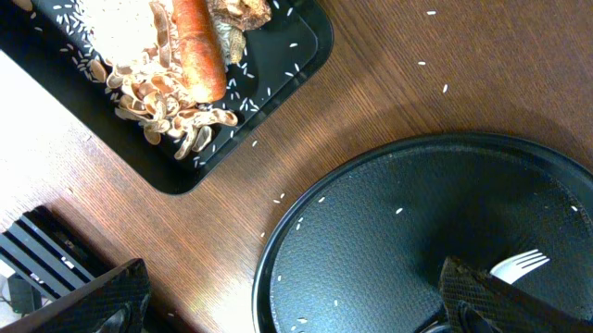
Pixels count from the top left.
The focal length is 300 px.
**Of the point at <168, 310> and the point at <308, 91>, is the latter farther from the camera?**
No

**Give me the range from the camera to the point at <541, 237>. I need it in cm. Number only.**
28

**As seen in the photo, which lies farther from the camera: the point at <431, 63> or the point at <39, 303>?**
point at <39, 303>

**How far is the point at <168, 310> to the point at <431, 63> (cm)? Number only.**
36

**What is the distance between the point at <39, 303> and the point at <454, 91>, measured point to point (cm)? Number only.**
46

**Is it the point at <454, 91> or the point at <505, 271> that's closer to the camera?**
point at <454, 91>

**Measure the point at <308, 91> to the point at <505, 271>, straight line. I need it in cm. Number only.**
26

